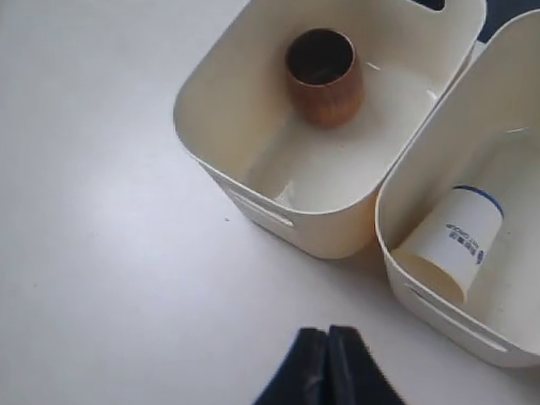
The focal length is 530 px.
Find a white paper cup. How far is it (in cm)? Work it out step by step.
Location: (445, 251)
Endpoints: (426, 216), (482, 259)
Apparent size = √((482 − 426)² + (259 − 216)²) = 71 px
Actual size ≈ 5.7 cm
Distance from the camera = focal length × actual size / apparent size = 530 × 5.7 / 71 = 42.5 cm
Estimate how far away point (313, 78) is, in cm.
48.9
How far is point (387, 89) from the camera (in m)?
0.553
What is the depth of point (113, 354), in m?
0.490
